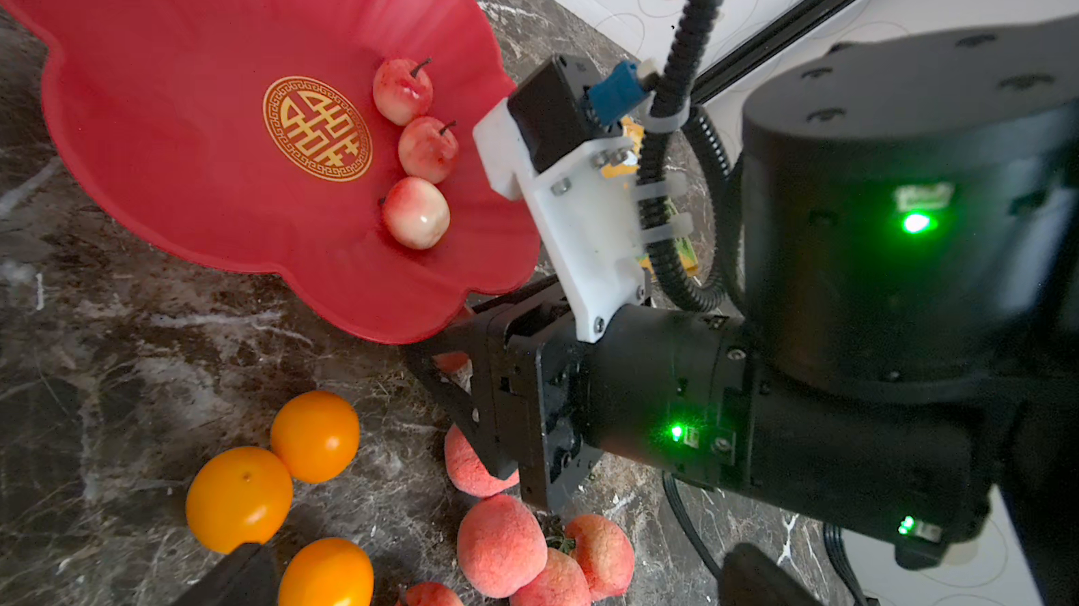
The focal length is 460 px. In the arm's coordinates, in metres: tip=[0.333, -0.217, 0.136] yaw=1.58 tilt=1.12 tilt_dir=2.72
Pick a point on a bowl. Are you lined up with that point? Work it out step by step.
Bowl: at (166, 77)
Where the gripper would land if lowered vertically: (312, 569)
Gap right in the image ~ -0.093 m
Gap up in the image ~ 0.178 m
Image right, in the arm's axes = (cos(yaw), sin(yaw)) = (cos(1.58), sin(1.58)) = (-0.009, 1.000)
Image up, in the arm's axes = (-sin(yaw), cos(yaw)) = (-1.000, -0.009)
Move = gap right * image right + gap up * image up = -0.093 * (-0.009, 1.000) + 0.178 * (-1.000, -0.009) = (-0.177, -0.095) m
Target = tip + move = (0.333, -0.217) + (-0.177, -0.095) = (0.156, -0.312) m
Length of the move = sqrt((-0.177)**2 + (-0.095)**2) = 0.201 m
Lined up (within 0.02 m)? 0.201 >= 0.02, so no
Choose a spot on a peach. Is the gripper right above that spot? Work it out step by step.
Peach: at (470, 475)
Where the gripper would land if lowered vertically: (312, 569)
Gap right in the image ~ 0.066 m
Gap up in the image ~ 0.035 m
Image right, in the arm's axes = (cos(yaw), sin(yaw)) = (cos(1.58), sin(1.58)) = (-0.009, 1.000)
Image up, in the arm's axes = (-sin(yaw), cos(yaw)) = (-1.000, -0.009)
Move = gap right * image right + gap up * image up = 0.066 * (-0.009, 1.000) + 0.035 * (-1.000, -0.009) = (-0.036, 0.066) m
Target = tip + move = (0.333, -0.217) + (-0.036, 0.066) = (0.297, -0.151) m
Length of the move = sqrt((-0.036)**2 + 0.066**2) = 0.075 m
Lined up (within 0.02 m)? 0.075 >= 0.02, so no
